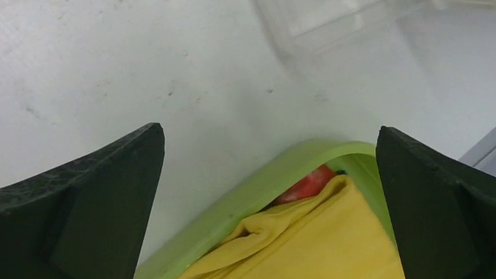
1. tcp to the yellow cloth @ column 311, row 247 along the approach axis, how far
around 1.2 centimeters
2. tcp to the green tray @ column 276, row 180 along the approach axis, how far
around 5.6 centimeters
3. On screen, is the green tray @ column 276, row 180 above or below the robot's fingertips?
below
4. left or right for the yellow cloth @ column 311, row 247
right
